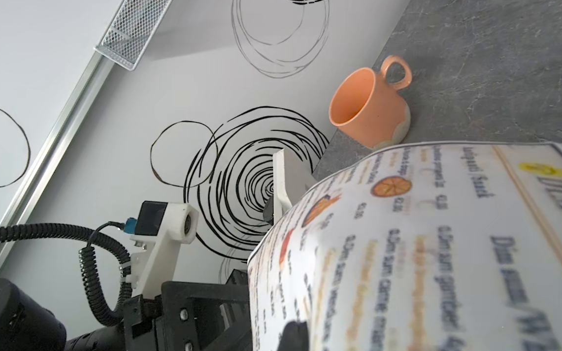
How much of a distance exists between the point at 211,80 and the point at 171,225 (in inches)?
13.67

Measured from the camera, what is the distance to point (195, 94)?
59.0 cm

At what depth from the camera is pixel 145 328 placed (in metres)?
0.26

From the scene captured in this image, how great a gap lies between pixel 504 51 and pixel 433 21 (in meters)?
0.16

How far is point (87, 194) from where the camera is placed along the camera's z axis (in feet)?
1.92

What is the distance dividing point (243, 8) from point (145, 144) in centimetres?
27.9

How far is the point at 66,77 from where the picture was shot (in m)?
0.52

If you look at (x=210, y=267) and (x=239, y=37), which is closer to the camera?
(x=239, y=37)

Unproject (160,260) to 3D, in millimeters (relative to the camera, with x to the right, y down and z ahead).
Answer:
(-102, 67, 300)

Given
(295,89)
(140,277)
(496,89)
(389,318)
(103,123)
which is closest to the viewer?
(389,318)

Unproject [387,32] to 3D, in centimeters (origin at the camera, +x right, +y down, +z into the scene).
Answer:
(23.0, -28.9, 67.5)

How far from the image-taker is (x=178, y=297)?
0.838 ft

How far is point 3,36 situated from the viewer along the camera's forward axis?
0.48 metres

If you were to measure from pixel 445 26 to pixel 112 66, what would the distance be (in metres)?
0.52

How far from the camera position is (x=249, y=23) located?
58.0 centimetres

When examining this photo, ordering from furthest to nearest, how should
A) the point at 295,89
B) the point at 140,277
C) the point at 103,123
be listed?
the point at 295,89
the point at 103,123
the point at 140,277

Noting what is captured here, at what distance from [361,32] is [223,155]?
1.199ft

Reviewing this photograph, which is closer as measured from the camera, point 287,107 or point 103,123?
point 103,123

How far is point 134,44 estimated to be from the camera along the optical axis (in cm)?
47.9

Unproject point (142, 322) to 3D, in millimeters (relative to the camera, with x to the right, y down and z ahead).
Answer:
(-97, 96, 252)

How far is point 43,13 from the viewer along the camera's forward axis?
485 millimetres

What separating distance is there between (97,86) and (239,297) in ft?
1.34

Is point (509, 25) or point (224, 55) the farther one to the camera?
point (224, 55)
